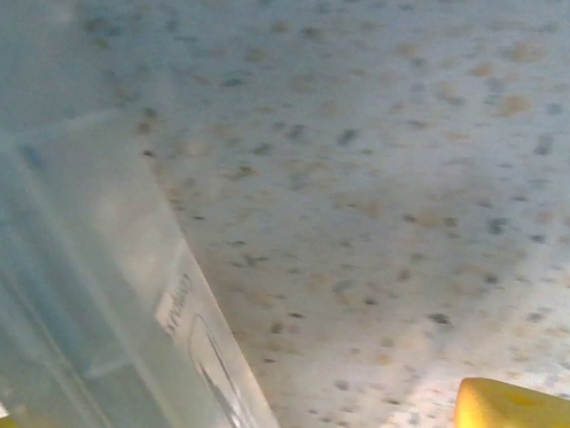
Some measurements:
<question>Would you say point (x=546, y=93) sits under 4 cm away from the camera? Return a boolean.</question>
<answer>False</answer>
<question>So how far away from us is point (x=49, y=99) in this picture? Round it.</question>
<answer>8 cm</answer>
<question>distance camera point (x=282, y=110)
Round it.</question>
<answer>8 cm</answer>
<question>Quick one: depth of point (x=354, y=197)? Round it.</question>
<answer>9 cm</answer>
<question>Now determine: point (x=346, y=20) or point (x=287, y=347), which is farther from the camera?</question>
<answer>Point (x=287, y=347)</answer>
<question>camera to point (x=568, y=283) distance pls
Round it.</question>
<answer>9 cm</answer>
